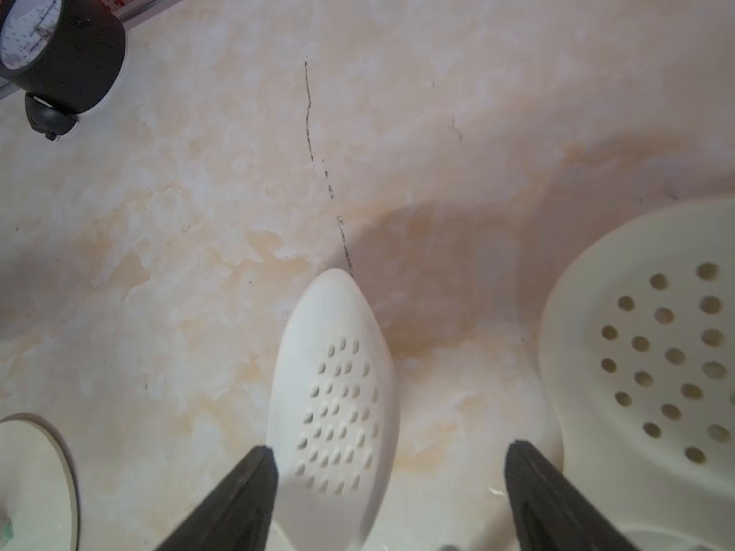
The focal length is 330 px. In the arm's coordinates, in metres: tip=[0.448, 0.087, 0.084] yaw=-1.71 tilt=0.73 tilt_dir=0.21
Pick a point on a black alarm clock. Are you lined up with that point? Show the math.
Black alarm clock: at (56, 43)
Where the gripper would land if lowered straight down: (431, 426)
Gap right in the image ≈ -0.256 m
Gap up in the image ≈ 0.236 m
Image right, in the arm's axes = (cos(yaw), sin(yaw)) = (cos(-1.71), sin(-1.71)) = (-0.139, -0.990)
Image up, in the arm's axes = (-sin(yaw), cos(yaw)) = (0.990, -0.139)
Move = gap right × image right + gap up × image up = -0.256 × (-0.139, -0.990) + 0.236 × (0.990, -0.139) = (0.269, 0.221) m
Goal = tip + move = (0.448, 0.087) + (0.269, 0.221) = (0.717, 0.308) m
Length of the move = √(0.269² + 0.221²) = 0.348 m
Lined up (within 0.02 m)? 0.348 ≥ 0.02, so no
